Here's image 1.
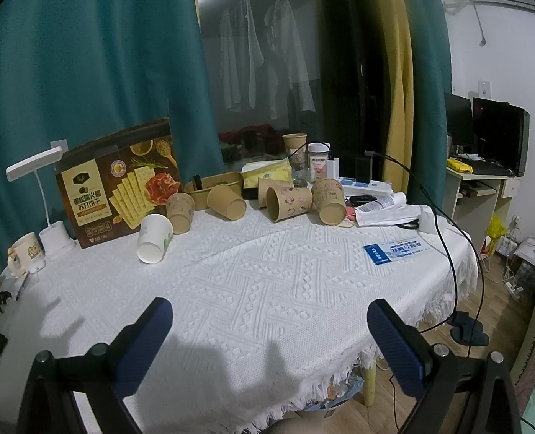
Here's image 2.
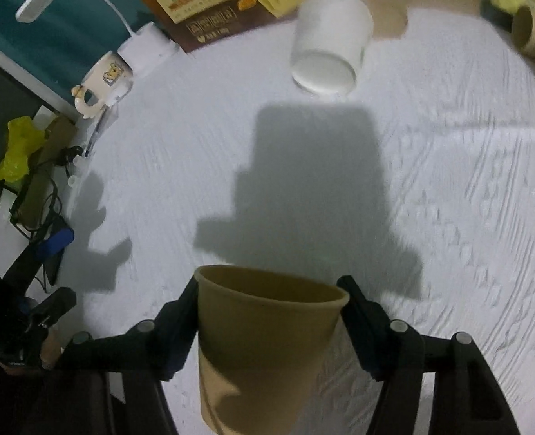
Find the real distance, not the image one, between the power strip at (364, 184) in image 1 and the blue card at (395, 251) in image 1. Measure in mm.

259

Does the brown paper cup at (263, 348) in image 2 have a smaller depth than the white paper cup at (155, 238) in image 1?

yep

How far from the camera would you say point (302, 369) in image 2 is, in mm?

81

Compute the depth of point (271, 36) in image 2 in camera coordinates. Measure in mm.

254

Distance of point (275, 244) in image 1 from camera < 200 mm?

nope

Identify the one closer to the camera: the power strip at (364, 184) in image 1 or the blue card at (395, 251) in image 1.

blue card

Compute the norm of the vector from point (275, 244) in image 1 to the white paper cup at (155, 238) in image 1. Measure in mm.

227

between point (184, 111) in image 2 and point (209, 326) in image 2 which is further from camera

point (184, 111) in image 2

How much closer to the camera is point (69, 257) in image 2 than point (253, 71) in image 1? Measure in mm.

868

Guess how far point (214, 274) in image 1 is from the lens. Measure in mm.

368

